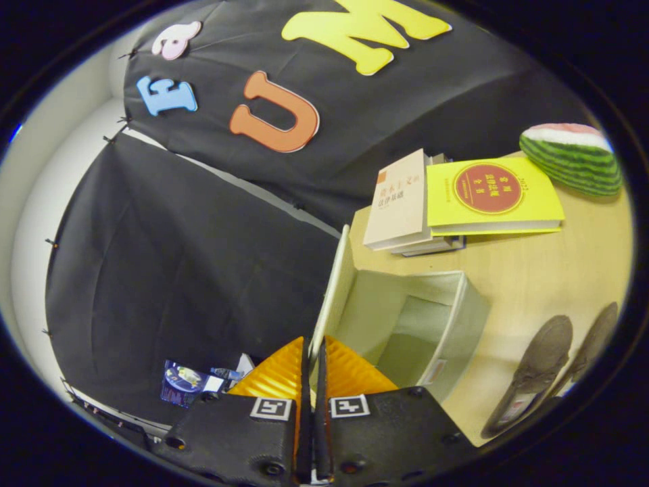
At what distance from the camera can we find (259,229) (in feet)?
3.33

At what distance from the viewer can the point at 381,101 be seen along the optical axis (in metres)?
0.45

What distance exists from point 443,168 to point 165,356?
4.577ft

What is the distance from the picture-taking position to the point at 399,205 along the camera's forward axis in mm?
474

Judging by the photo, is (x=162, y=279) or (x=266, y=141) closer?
(x=266, y=141)

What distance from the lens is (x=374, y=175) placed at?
28.24 inches

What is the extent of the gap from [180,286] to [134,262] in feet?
0.96

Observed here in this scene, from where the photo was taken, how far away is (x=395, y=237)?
0.43 m

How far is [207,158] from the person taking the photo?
3.117ft

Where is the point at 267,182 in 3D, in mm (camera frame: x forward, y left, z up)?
(990, 266, 335)

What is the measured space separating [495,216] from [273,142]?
0.76m

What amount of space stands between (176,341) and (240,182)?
3.207ft

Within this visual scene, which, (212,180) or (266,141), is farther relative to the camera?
(212,180)

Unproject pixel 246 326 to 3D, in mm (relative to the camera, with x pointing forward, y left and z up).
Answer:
(964, 378, -463)

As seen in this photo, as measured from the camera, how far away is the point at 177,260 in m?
0.88

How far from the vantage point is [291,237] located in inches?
41.36

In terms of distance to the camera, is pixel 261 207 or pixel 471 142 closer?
pixel 471 142

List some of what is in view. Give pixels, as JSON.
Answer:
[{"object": "raised lid", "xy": [332, 290]}]
